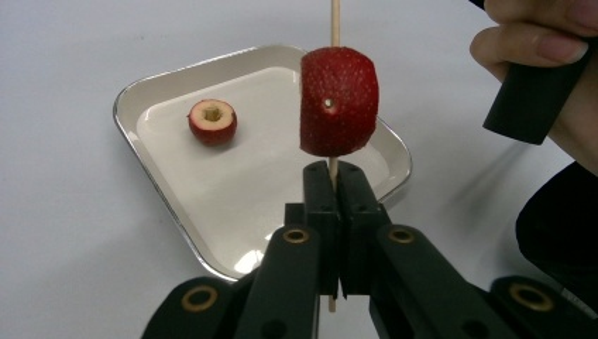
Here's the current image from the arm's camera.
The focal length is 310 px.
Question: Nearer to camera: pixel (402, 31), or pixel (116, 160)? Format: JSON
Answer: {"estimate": "pixel (116, 160)"}

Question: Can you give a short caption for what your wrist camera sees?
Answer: Gripper holding skewered red fruit above tray

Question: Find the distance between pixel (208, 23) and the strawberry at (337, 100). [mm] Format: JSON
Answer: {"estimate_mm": 241}

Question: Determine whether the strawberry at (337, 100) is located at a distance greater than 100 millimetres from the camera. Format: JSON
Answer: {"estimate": false}

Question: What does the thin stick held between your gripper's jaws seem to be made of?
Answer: It seems to be made of wood or bamboo.

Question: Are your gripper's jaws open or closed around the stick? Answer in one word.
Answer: Closed

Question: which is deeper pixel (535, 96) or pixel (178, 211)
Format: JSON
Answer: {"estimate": "pixel (178, 211)"}

